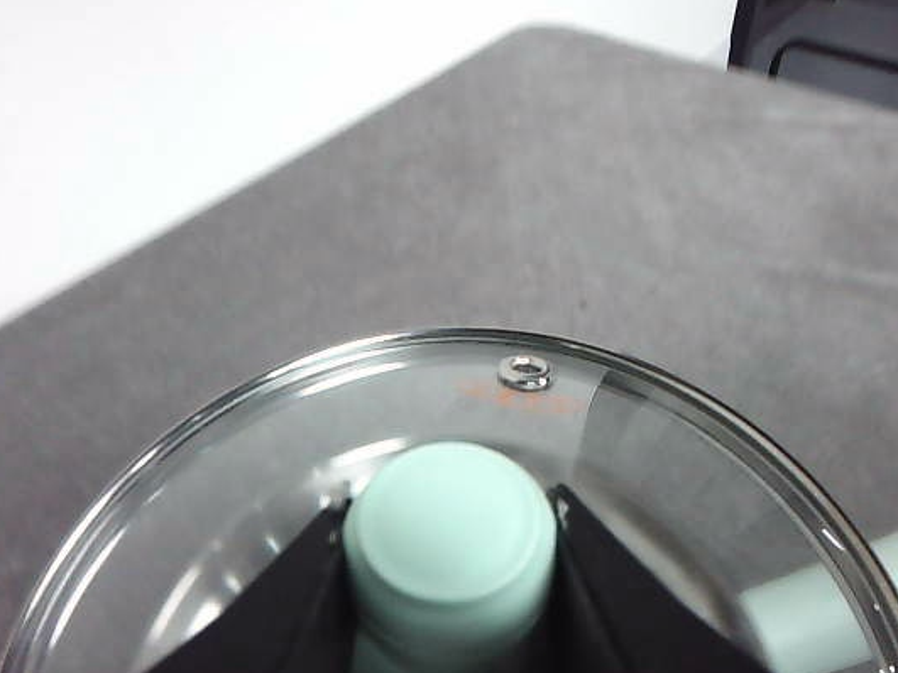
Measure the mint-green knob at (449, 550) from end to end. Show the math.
True span ≈ 3.1 cm
Edges: (449, 442), (449, 668)
Apparent span = 668 - 442 = 226 px
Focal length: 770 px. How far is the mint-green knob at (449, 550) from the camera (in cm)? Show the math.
Distance from the camera = focal length * true span / apparent span = 770 * 3.1 / 226 = 10.6 cm
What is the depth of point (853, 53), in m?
1.475
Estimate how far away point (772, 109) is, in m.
0.672
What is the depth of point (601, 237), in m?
0.548
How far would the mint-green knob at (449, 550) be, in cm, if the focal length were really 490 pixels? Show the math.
Distance from the camera = focal length * true span / apparent span = 490 * 3.1 / 226 = 6.7 cm
